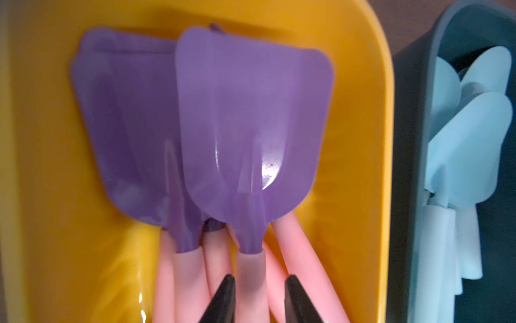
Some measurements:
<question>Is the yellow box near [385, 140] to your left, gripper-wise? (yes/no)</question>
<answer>no</answer>
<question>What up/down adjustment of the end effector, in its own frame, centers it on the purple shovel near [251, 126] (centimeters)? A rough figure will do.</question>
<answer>It's 6 cm up.</answer>
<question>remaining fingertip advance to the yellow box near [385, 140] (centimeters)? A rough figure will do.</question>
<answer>I'd say 3 cm.</answer>
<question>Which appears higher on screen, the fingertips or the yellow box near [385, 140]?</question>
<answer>The yellow box near [385, 140] is higher in the shot.</answer>
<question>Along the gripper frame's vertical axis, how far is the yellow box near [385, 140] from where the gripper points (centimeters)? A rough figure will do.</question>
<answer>Move the gripper 6 cm up.</answer>
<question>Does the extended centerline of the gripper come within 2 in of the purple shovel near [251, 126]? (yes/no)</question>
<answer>no</answer>
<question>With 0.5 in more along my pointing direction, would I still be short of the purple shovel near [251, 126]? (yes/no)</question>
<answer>yes</answer>
